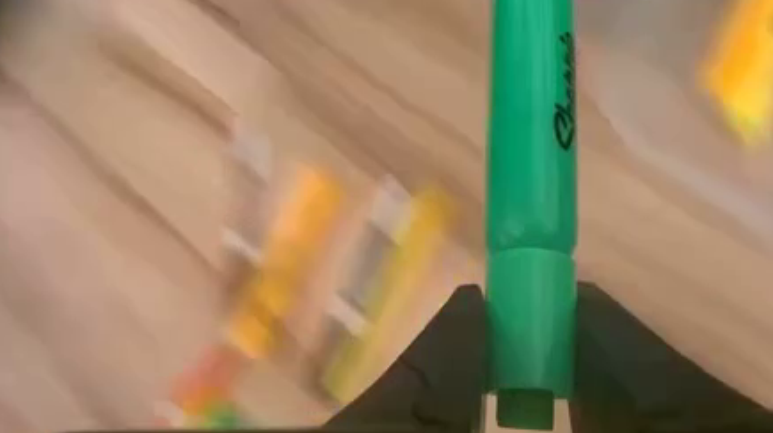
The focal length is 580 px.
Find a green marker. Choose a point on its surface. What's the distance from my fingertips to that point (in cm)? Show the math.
Where the fingertips would meet: pixel (518, 311), depth ~ 10.9 cm
Green marker: pixel (530, 141), depth ~ 10.4 cm
Forward = object depth - fingertip depth = 10.4 - 10.9 = -0.5 cm
Right of the fingertips ~ 0.2 cm
Down from the fingertips ~ -3.2 cm
Total distance = sqrt(forward**2 + right**2 + down**2) = sqrt((-0.5)**2 + 0.2**2 + (-3.2)**2) = 3.2 cm
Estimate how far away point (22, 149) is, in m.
0.462
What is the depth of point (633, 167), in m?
0.314
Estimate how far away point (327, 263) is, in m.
0.360
